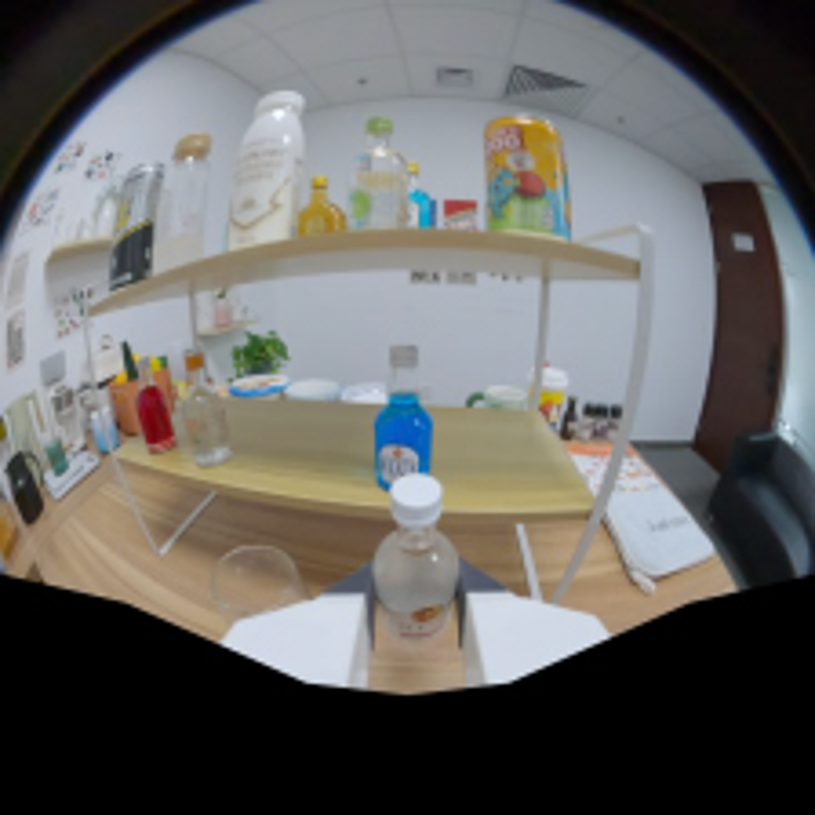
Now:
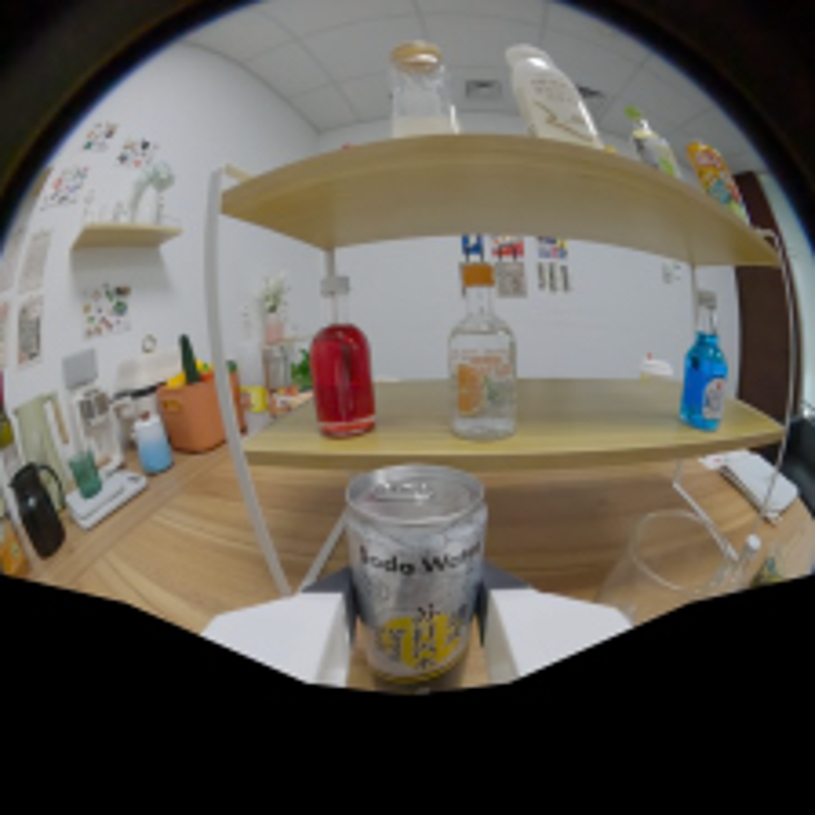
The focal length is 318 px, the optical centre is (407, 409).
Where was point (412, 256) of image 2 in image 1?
hidden
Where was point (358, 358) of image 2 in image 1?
[152, 410]
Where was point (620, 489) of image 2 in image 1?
hidden
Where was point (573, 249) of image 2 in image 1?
hidden
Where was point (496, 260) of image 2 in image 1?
hidden
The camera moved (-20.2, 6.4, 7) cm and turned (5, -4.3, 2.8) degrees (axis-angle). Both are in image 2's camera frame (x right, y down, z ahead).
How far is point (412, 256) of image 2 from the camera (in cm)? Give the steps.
Same point in image 1: hidden, so can't triangulate
Depth by eye ≈ 182.3 cm
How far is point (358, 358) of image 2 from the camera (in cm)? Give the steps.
Same point in image 1: (152, 410)
Lens distortion: too large to triangulate
Depth by eye ≈ 18.4 cm
